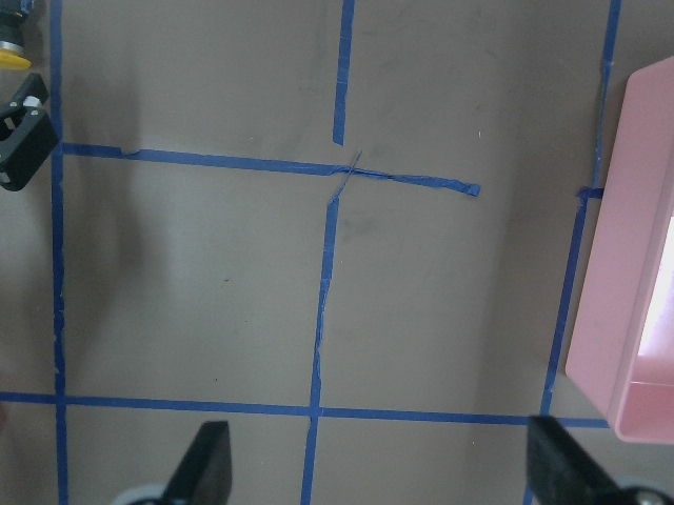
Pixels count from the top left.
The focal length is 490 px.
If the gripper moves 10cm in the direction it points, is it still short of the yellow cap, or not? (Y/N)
Y

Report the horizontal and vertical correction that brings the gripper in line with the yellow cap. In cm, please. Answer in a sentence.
Shift it 27.0cm left and 18.6cm up.

